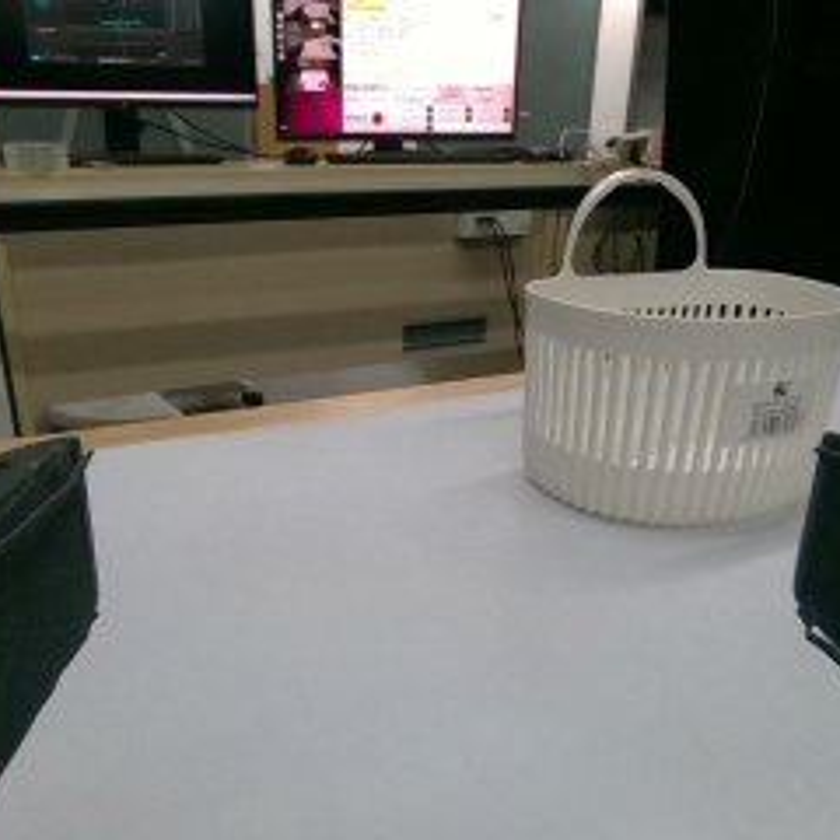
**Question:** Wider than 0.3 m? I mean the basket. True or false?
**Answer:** False.

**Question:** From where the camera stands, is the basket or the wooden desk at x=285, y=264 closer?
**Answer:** The basket.

